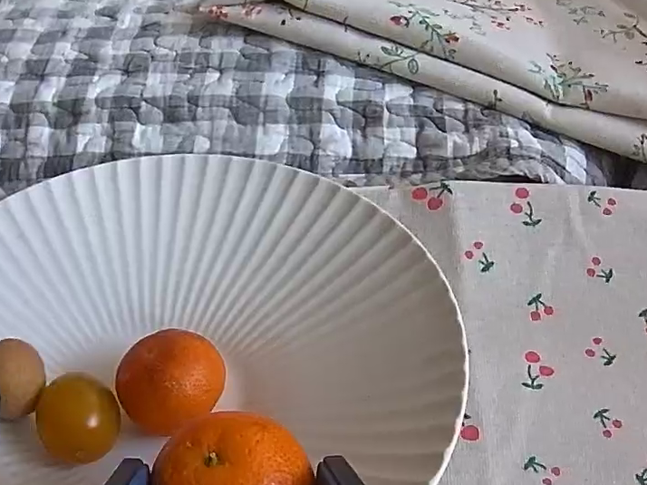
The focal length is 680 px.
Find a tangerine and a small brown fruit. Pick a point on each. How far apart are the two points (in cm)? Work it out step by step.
Tangerine: at (171, 379), depth ≈ 21.3 cm
Small brown fruit: at (12, 377), depth ≈ 21.7 cm
Offset across the image ≈ 5.4 cm
Depth offset = 21.7 - 21.3 = 0.4 cm
Straight-line distance = sqrt(offset across the image^2 + depth offset^2) = sqrt(5.4^2 + 0.4^2) = 5.4 cm
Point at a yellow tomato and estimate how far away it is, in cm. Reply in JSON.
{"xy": [78, 416], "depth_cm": 21.3}
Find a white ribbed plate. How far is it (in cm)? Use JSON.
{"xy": [233, 247], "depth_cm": 27.0}
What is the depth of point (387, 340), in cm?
21.9
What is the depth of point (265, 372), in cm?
24.1
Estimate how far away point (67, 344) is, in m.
0.259
